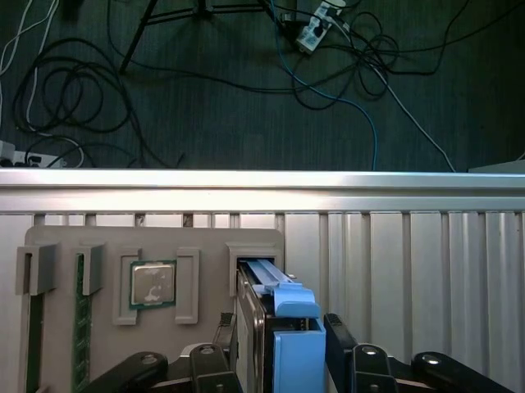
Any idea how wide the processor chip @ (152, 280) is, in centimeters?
3.3 cm
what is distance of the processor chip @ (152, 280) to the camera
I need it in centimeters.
25.5 cm
